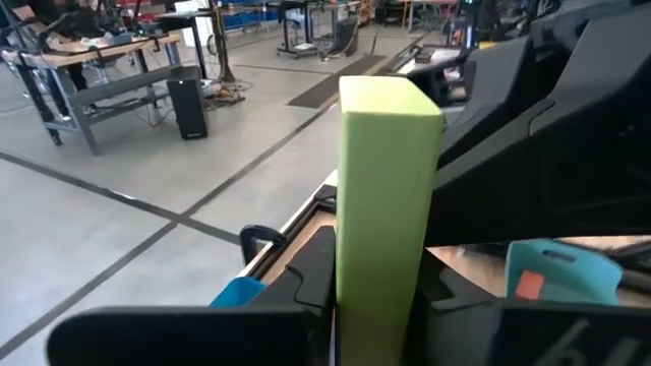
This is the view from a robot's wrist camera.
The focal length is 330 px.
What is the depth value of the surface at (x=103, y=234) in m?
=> 2.03
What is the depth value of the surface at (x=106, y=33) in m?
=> 2.92
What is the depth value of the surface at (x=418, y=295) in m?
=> 0.07
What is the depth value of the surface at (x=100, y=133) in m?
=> 3.29
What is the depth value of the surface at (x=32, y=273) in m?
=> 1.77
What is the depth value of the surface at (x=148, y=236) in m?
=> 2.01
